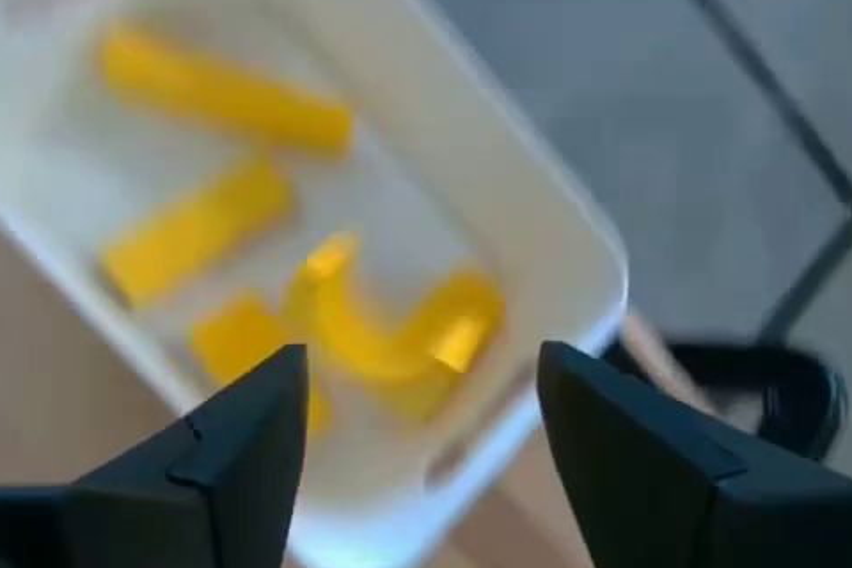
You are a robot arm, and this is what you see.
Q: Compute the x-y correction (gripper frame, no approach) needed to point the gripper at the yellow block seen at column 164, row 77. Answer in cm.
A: Left: 8.8 centimeters, up: 4.7 centimeters
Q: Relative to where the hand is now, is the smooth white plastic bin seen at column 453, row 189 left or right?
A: Right
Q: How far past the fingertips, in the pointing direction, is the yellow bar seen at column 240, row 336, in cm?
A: Approx. 10.5 centimeters
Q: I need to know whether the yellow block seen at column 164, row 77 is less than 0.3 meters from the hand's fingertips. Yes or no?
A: Yes
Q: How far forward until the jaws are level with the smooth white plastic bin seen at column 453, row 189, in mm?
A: Approx. 147 millimeters
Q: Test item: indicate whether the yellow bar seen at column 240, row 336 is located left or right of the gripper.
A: Left
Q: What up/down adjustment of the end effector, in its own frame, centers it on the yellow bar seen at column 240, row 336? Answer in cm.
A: Down: 4.8 centimeters
